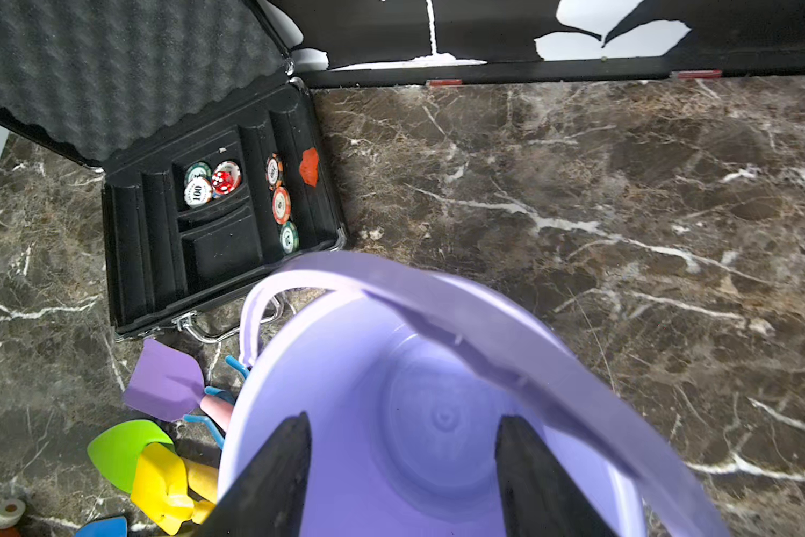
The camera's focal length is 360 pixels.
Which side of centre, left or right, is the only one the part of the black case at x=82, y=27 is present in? left
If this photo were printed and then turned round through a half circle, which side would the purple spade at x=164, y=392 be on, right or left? right
